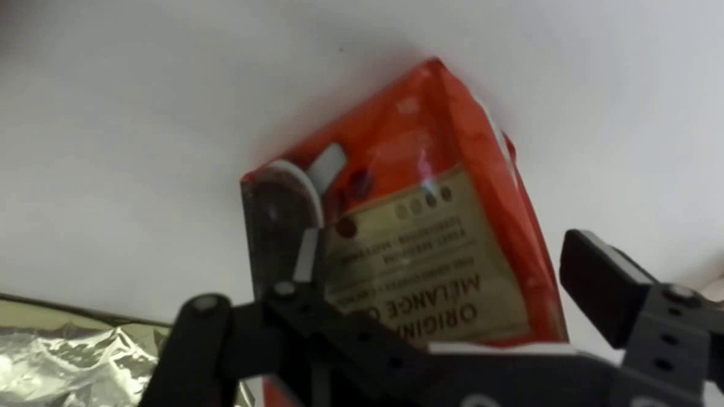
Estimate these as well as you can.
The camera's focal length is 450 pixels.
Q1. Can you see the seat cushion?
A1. no

